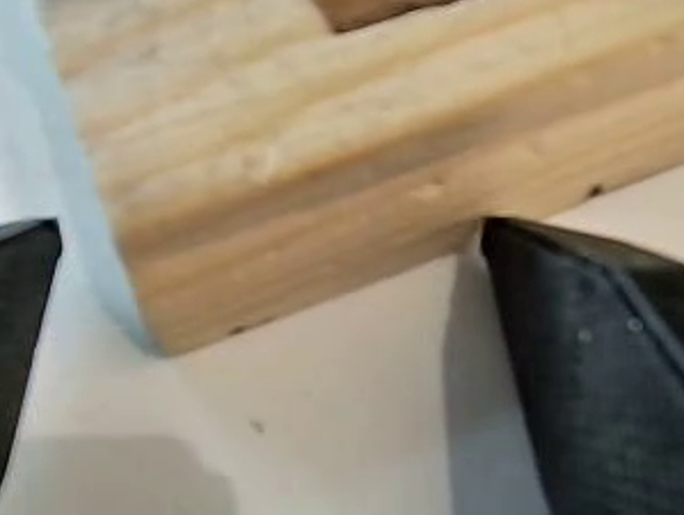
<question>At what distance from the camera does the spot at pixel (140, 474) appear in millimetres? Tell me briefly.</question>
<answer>The spot at pixel (140, 474) has a depth from the camera of 89 mm.</answer>
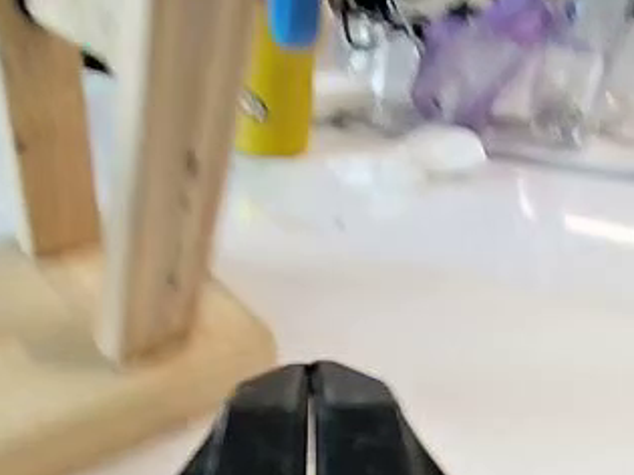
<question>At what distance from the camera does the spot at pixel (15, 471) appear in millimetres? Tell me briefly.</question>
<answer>The spot at pixel (15, 471) has a depth from the camera of 196 mm.</answer>
